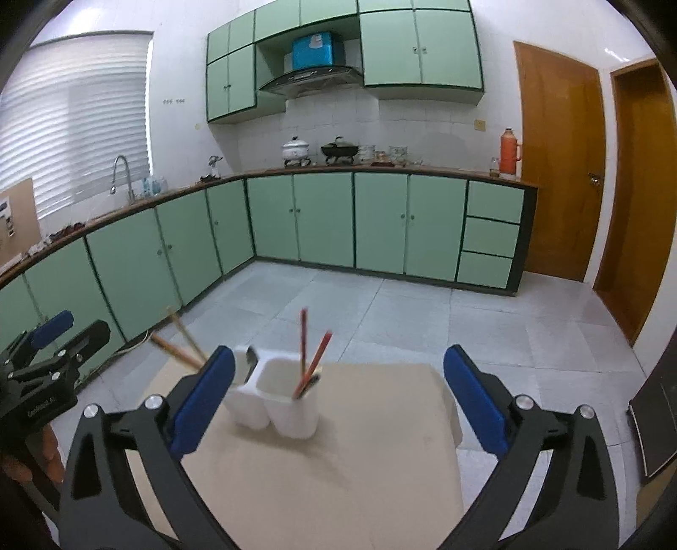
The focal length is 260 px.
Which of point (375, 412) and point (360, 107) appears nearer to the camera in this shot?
point (375, 412)

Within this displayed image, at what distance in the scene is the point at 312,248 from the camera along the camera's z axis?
78.34 inches

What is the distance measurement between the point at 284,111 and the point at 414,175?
149.7 centimetres

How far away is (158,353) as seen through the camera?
117.3 cm

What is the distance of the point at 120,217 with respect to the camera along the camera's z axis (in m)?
1.01

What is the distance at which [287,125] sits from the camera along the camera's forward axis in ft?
6.97

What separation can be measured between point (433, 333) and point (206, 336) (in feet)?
4.15

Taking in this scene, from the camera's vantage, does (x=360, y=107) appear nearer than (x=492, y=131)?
No

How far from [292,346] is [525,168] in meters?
2.10

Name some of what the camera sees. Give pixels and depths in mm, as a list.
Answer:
- holder (277,408): 294 mm

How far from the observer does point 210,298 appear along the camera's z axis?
171.0 centimetres

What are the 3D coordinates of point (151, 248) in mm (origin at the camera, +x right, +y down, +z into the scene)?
(-1115, -172, 1235)

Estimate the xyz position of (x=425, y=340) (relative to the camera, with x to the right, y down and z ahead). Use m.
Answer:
(0.440, 0.324, 1.256)

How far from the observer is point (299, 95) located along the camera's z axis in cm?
191.4

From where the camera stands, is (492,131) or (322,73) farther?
(492,131)

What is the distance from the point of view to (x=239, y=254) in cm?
203.3

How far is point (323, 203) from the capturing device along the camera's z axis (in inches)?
69.96

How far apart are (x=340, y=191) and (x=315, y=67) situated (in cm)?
96.5
